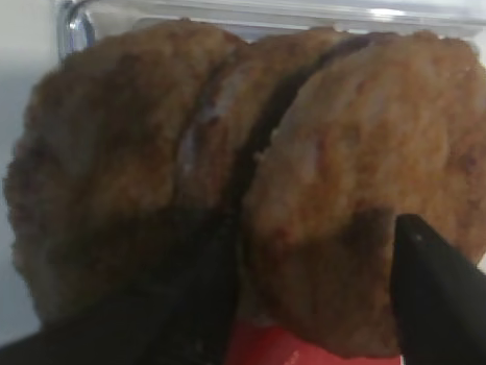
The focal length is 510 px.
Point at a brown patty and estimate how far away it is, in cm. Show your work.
Location: (401, 127)
Edge pixels: (301, 336), (462, 42)
Size in pixels = √((462 - 301)² + (336 - 42)²) = 335 px
Real size ≈ 8.1 cm
Depth = focal length · real size / size in pixels = 510 · 8.1 / 335 = 12.3 cm
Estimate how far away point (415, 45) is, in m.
0.118
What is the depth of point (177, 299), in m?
0.077
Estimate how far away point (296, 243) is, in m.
0.111
